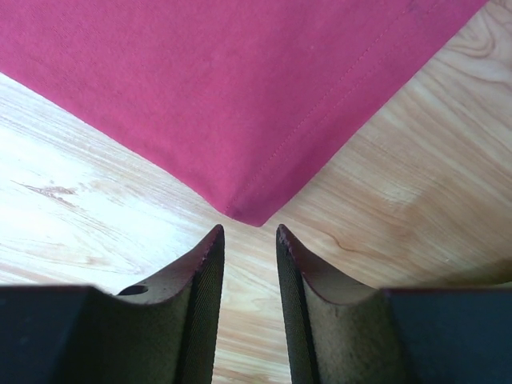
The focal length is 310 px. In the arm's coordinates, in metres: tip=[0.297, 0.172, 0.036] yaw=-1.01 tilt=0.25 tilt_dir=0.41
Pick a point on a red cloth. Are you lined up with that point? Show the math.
Red cloth: pixel (238, 95)
Going straight down, the gripper lands at: (249, 212)
Offset right in the image ~ -0.004 m
Offset up in the image ~ 0.061 m
Image right, in the arm's axes = (cos(yaw), sin(yaw)) = (cos(-1.01), sin(-1.01)) = (0.532, -0.847)
Image up, in the arm's axes = (-sin(yaw), cos(yaw)) = (0.847, 0.532)
Move = offset right * image right + offset up * image up = -0.004 * (0.532, -0.847) + 0.061 * (0.847, 0.532) = (0.050, 0.036) m
Goal = tip + move = (0.297, 0.172) + (0.050, 0.036) = (0.347, 0.208) m
Distance to move = sqrt(0.050**2 + 0.036**2) = 0.062 m
Lined up (within 0.02 m)? 0.062 >= 0.02, so no
